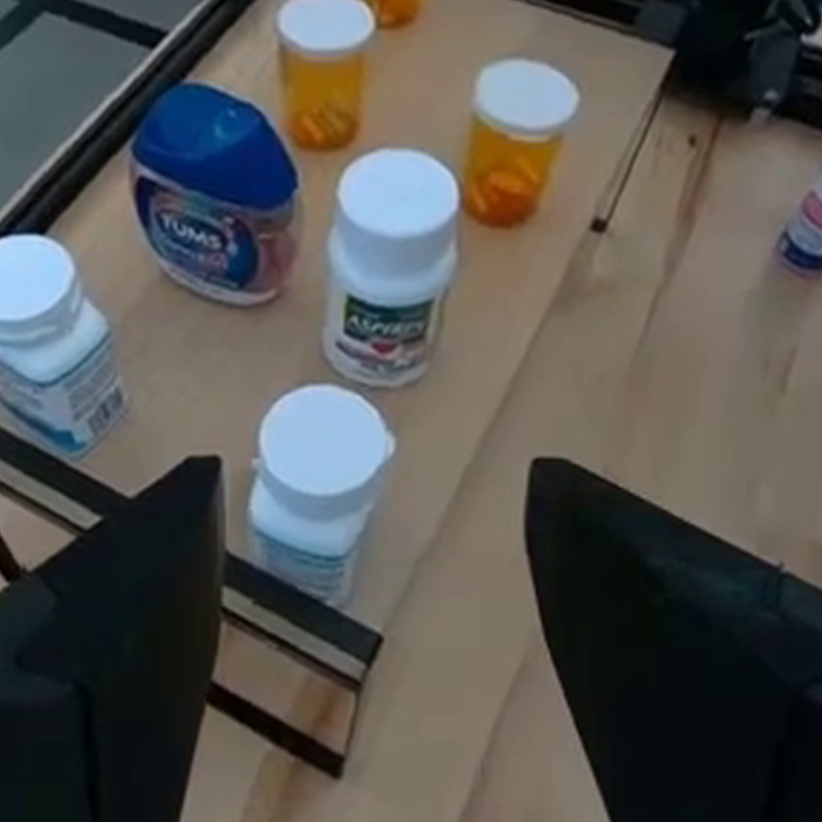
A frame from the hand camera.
Q1. Suppose a caption reads 'the white cap at (x=522, y=90) appears on the right side of the white bottle at (x=41, y=336)'. Is the caption correct?
A1. yes

Q2. If pixel rows were numbered from the bottom of the photo upward, which of the white bottle at (x=41, y=336) or the white cap at (x=522, y=90) would sit on a lower-numbered row?
A2. the white bottle

Q3. Would it be a mistake to describe the white cap at (x=522, y=90) as being to the left of the white bottle at (x=41, y=336) in this photo?
A3. yes

